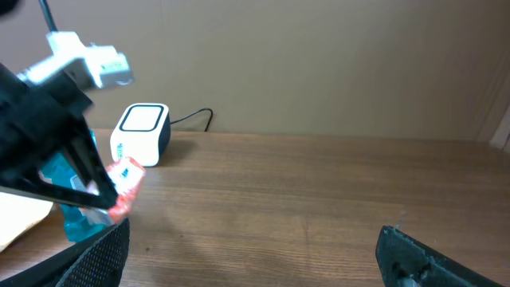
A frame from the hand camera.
Estimate how far the white barcode scanner at <140, 135> sits to the left or right of the gripper tips. Answer in centimeters. Return JSON. Use signs: + is left. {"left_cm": 20.7}
Project the fingertip-to-white barcode scanner at <140, 135> vector onto the approach axis: how long is it? Answer in centimeters. Return JSON. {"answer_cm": 36.2}
